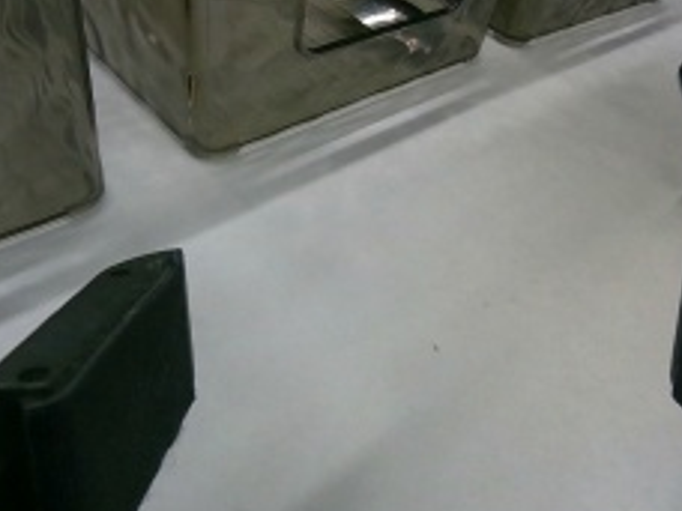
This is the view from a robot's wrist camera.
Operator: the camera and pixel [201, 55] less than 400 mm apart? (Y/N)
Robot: Y
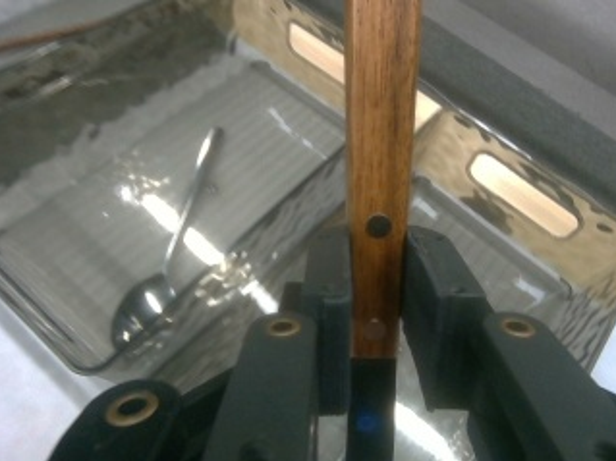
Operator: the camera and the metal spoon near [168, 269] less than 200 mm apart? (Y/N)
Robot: N
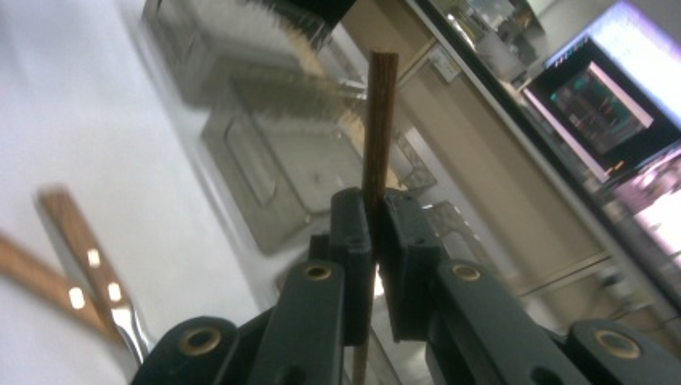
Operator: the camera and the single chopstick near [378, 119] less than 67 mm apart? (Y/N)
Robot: N
